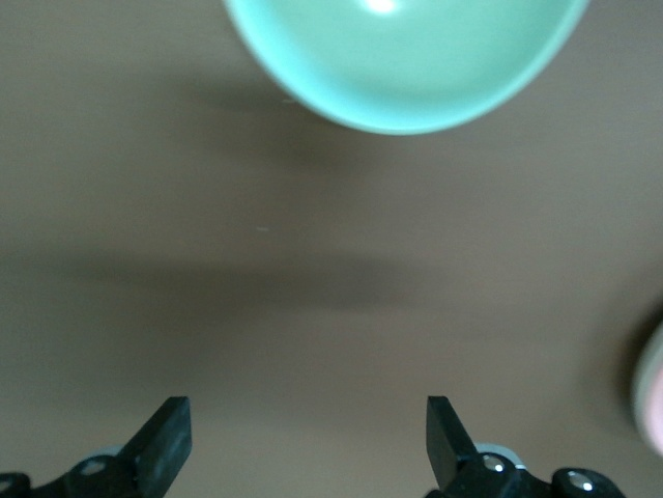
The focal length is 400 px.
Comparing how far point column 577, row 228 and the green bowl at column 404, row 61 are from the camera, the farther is point column 577, row 228.
